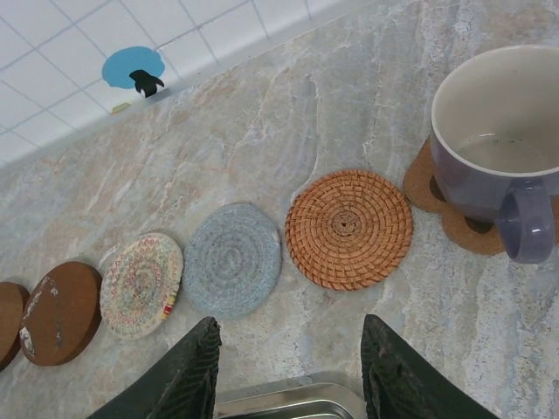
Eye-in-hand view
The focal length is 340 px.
In a left-to-right scan of the image, is the purple mug met before or after the midpoint?
(a) before
(b) after
=> b
To tow the purple mug toward the nearer side edge of the picture, do you pull it left?
(a) yes
(b) no
=> b
